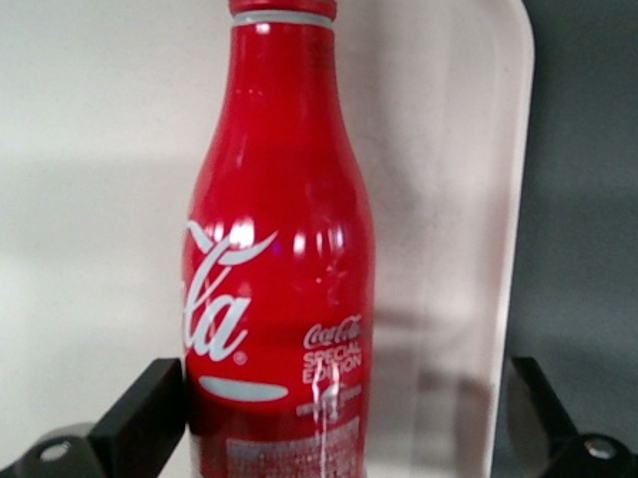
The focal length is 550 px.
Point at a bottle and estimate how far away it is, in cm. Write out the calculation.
Position in the image: (278, 263)
Edges: (185, 228), (372, 228)
Apparent size = 372 - 185 = 187 px
Physical size ~ 4.6 cm
Distance = focal length * physical size / apparent size = 550 * 4.6 / 187 = 13.5 cm
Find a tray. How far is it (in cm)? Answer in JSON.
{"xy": [70, 195], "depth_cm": 18.4}
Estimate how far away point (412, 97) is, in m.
0.174
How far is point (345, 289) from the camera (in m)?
0.131
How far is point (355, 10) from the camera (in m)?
0.174
